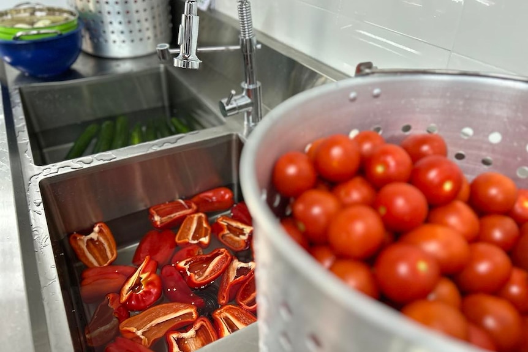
- I need the length of the divided sink compartment @ [106, 103]. A rough figure will do.
- 39 centimeters
- Estimate depth: the sliced red capsicum @ [157, 322]. A rough figure will do.
- 88 centimeters
- how far apart the cherry tomato @ [441, 246] and the red tomato @ [405, 272]
A rough figure will do.
- 5 centimeters
- Tell me the width of the red tomato @ [405, 272] in the real world. A rough figure will do.
- 6 centimeters
